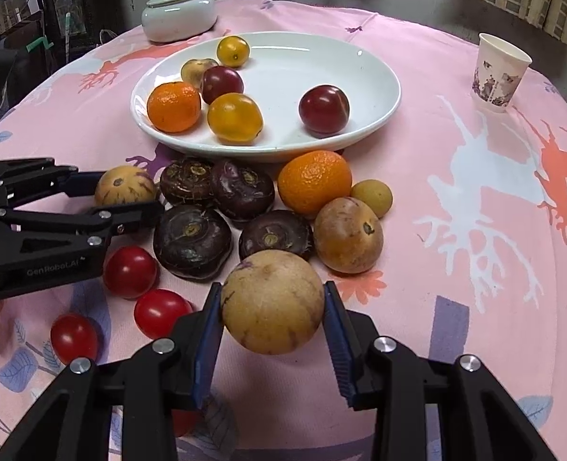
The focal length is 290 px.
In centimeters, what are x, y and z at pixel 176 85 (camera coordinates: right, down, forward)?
(-8.6, -11.7, 20.5)

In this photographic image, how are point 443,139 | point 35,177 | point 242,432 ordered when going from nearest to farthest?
point 242,432, point 35,177, point 443,139

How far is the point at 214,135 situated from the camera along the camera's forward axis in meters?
0.225

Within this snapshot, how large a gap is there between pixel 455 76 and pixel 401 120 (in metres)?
0.174

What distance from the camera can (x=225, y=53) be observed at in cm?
28.3

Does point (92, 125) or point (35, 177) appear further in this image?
point (92, 125)

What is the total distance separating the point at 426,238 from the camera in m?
0.175

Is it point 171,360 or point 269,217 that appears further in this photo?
point 269,217

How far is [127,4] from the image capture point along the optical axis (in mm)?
1014

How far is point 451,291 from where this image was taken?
153 mm

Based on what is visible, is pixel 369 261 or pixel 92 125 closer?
pixel 369 261

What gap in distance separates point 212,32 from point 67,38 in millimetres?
1348

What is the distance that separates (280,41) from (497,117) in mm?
285

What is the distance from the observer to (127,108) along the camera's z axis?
27.3 centimetres

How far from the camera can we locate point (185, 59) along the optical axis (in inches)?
11.44

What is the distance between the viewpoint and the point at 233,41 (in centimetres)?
28.0

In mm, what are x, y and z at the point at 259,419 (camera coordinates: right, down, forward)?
(-11, 92, 120)

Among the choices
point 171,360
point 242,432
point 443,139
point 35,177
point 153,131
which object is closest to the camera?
point 171,360

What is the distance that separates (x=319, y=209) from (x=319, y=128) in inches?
3.08

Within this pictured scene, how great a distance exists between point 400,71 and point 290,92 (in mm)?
161

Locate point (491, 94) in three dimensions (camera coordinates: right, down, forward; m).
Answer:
(0.250, -0.157, 0.256)

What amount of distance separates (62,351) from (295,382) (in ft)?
0.410

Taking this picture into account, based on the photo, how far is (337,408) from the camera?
0.122 m
